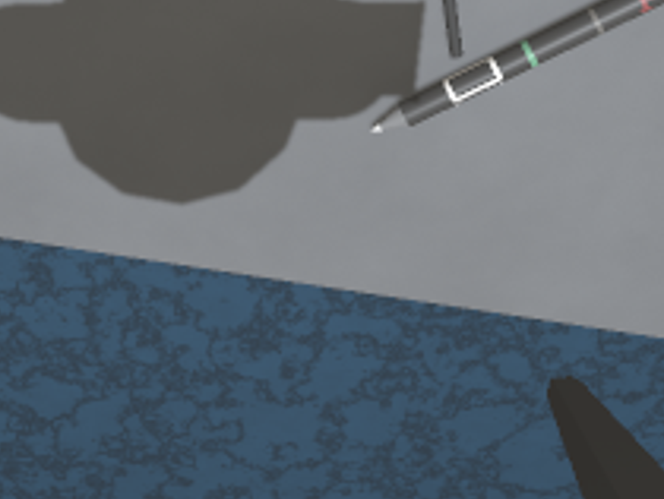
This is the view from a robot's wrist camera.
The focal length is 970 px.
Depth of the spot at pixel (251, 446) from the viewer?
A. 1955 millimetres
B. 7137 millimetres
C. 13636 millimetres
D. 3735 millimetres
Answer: A
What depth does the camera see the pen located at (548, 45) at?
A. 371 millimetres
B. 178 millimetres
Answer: A
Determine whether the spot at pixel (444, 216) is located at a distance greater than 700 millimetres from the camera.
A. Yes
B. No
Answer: B
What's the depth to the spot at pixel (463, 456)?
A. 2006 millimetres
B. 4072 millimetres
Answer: A
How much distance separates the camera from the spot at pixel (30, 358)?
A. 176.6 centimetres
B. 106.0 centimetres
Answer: A
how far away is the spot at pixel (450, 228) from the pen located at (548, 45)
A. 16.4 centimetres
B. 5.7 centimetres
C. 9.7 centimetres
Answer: C
